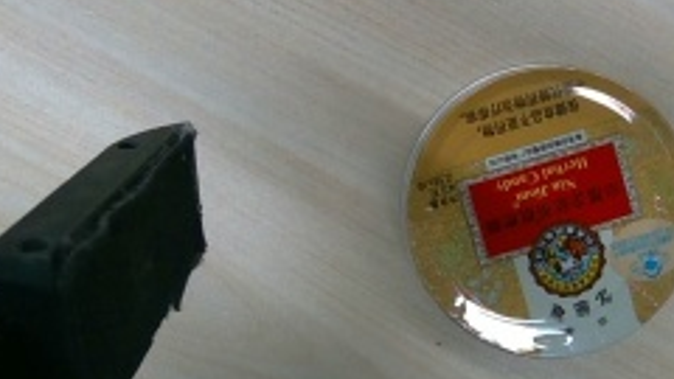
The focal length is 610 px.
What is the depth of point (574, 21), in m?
0.17
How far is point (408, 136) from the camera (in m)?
0.17
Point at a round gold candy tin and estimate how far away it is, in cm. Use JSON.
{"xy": [551, 203], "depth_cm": 14.6}
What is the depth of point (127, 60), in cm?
16.4
